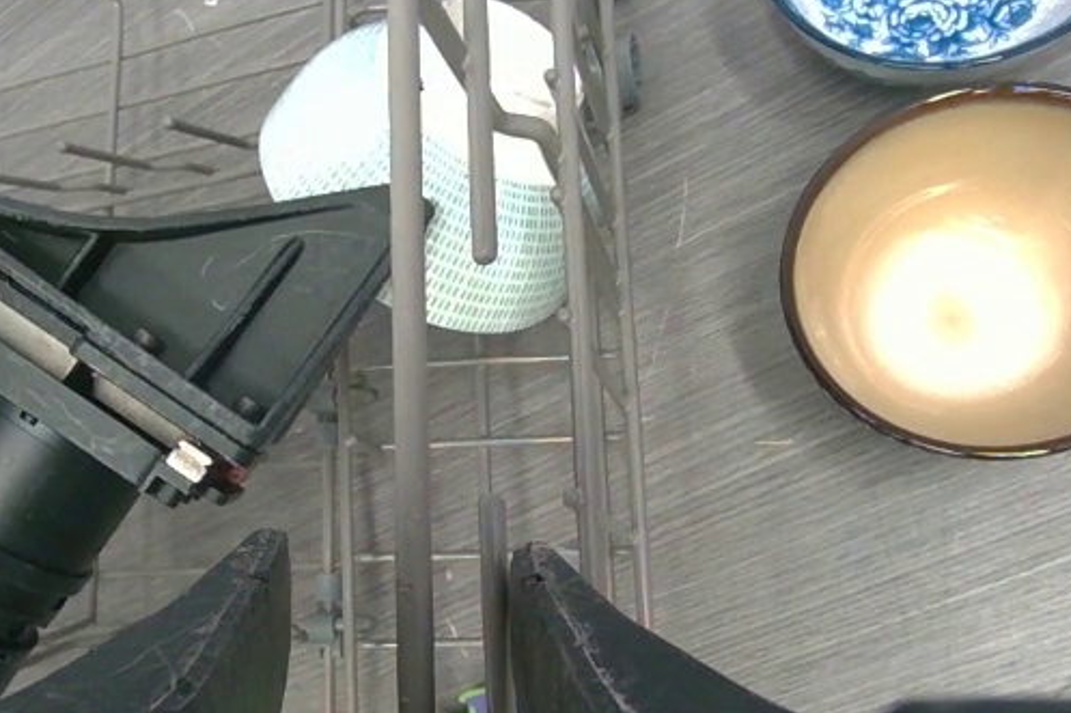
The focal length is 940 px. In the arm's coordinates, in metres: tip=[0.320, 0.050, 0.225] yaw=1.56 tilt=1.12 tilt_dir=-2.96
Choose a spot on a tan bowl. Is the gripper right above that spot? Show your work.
Tan bowl: at (1007, 255)
Where the gripper would land: (615, 612)
Error right in the picture ≈ 0.135 m
Error up in the picture ≈ 0.110 m
Picture right, in the arm's axes = (cos(yaw), sin(yaw)) = (cos(1.56), sin(1.56)) = (0.011, 1.000)
Picture up, in the arm's axes = (-sin(yaw), cos(yaw)) = (-1.000, 0.011)
Move = error right × picture right + error up × picture up = 0.135 × (0.011, 1.000) + 0.110 × (-1.000, 0.011) = (-0.109, 0.136) m
Target = tip + move = (0.320, 0.050) + (-0.109, 0.136) = (0.211, 0.186) m
Distance to move = √((-0.109)² + 0.136²) = 0.174 m
Lined up (within 0.02 m)? 0.174 ≥ 0.02, so no
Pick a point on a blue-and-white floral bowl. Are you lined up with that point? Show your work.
Blue-and-white floral bowl: at (925, 1)
Where the gripper would land: (615, 612)
Error right in the picture ≈ 0.122 m
Error up in the picture ≈ 0.210 m
Picture right, in the arm's axes = (cos(yaw), sin(yaw)) = (cos(1.56), sin(1.56)) = (0.011, 1.000)
Picture up, in the arm's axes = (-sin(yaw), cos(yaw)) = (-1.000, 0.011)
Move = error right × picture right + error up × picture up = 0.122 × (0.011, 1.000) + 0.210 × (-1.000, 0.011) = (-0.209, 0.124) m
Target = tip + move = (0.320, 0.050) + (-0.209, 0.124) = (0.111, 0.174) m
Distance to move = √((-0.209)² + 0.124²) = 0.243 m
Lined up (within 0.02 m)? 0.243 ≥ 0.02, so no
